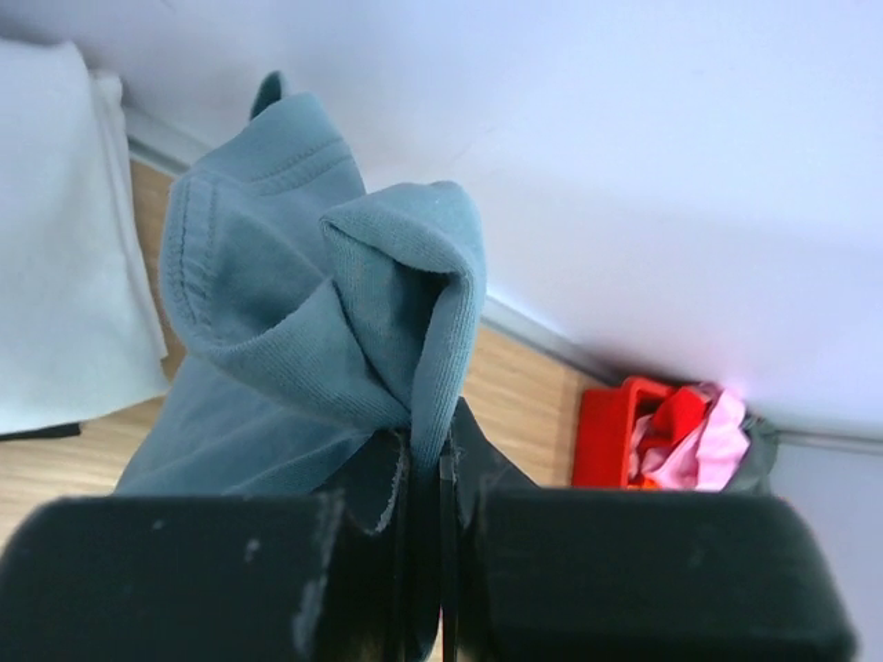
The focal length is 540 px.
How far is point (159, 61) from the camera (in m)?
0.313
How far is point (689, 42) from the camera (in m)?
0.221
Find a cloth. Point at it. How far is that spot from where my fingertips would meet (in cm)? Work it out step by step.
Where the fingertips would meet: pixel (430, 400), depth ~ 14.9 cm
Cloth: pixel (80, 334), depth ~ 30.3 cm
Forward = object depth - fingertip depth = 30.3 - 14.9 = 15.4 cm
Right of the fingertips ~ -20.1 cm
Down from the fingertips ~ -1.8 cm
Straight-line distance = sqrt(forward**2 + right**2 + down**2) = sqrt(15.4**2 + (-20.1)**2 + (-1.8)**2) = 25.4 cm
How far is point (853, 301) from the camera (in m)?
0.409
